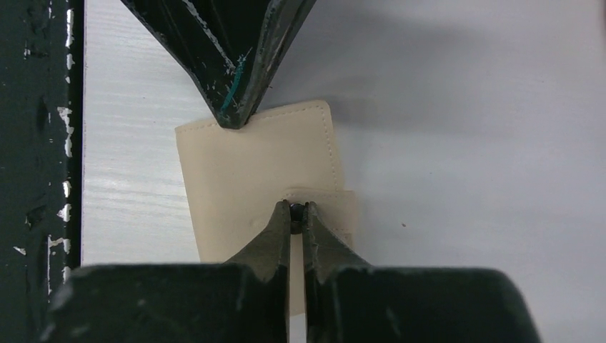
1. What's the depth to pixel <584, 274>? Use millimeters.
Approximately 192 millimeters.
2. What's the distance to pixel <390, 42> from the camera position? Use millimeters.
I'd say 162 millimeters.
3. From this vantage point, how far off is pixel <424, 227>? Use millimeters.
Its depth is about 177 millimeters.
